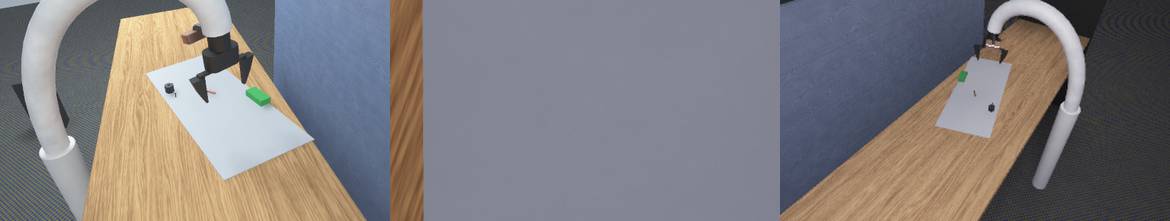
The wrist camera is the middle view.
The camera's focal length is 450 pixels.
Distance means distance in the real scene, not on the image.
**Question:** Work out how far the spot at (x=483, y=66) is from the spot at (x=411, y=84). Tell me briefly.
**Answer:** Roughly 3.4 cm in a straight line.

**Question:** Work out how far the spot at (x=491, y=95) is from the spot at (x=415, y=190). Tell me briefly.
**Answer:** Roughly 6.0 cm in a straight line.

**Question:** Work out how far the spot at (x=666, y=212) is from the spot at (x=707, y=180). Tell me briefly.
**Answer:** Roughly 2.6 cm in a straight line.

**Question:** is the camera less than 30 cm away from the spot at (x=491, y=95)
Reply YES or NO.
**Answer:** YES

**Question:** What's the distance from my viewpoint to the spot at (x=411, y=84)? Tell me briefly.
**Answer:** Somewhere near 22.0 cm.

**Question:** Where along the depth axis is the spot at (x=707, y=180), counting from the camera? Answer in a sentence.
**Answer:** That's 21.8 cm.

